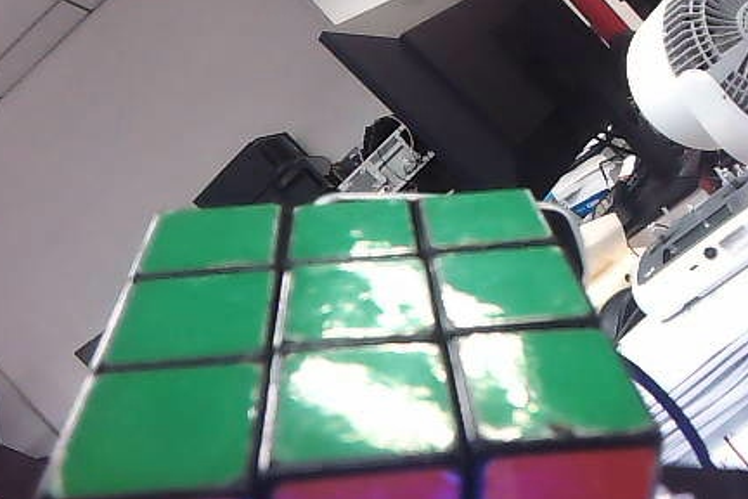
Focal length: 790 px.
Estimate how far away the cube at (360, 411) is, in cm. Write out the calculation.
True size ≈ 5.7 cm
Edges: (75, 411), (644, 411)
Size in pixels = 644 - 75 = 569 px
Depth = focal length * true size / size in pixels = 790 * 5.7 / 569 = 7.9 cm
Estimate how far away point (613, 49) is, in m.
1.395
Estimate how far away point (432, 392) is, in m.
0.080
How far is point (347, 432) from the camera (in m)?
0.074
